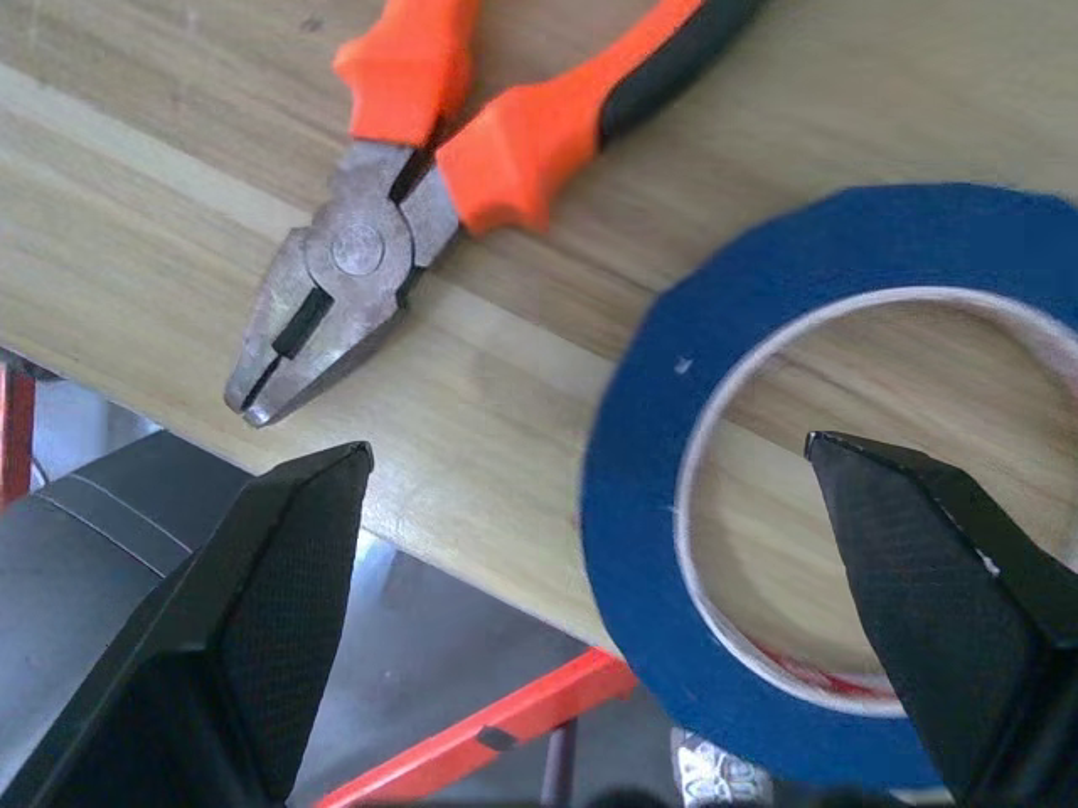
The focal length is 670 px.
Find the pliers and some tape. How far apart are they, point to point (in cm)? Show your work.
Pliers: pixel (342, 273), depth ~ 12.3 cm
Tape: pixel (994, 251), depth ~ 12.4 cm
Offset in the image plane ~ 12.2 cm
Depth offset = 12.4 - 12.3 = 0.1 cm
Total distance = sqrt(offset in the image plane**2 + depth offset**2) = sqrt(12.2**2 + 0.1**2) = 12.2 cm
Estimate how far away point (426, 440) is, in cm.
14.2
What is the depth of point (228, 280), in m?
0.14
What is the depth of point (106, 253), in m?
0.14
